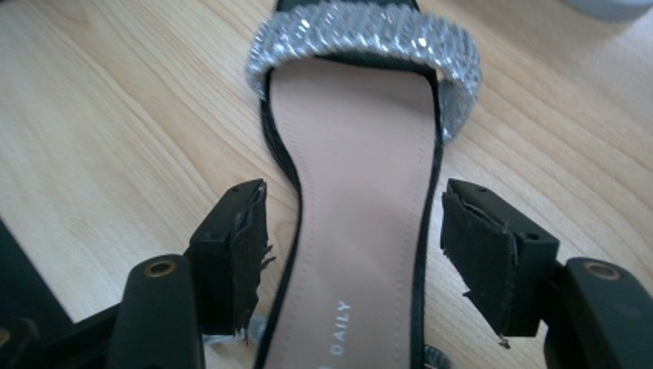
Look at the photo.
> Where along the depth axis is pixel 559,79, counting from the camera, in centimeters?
16.5 cm.
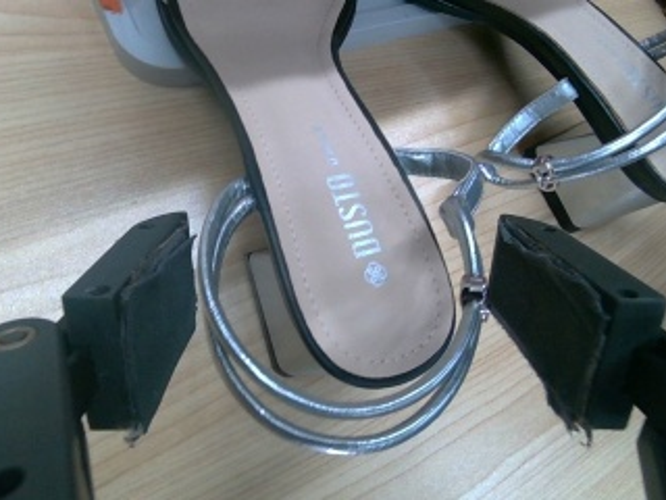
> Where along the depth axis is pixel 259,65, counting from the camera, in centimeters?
15.7 cm.
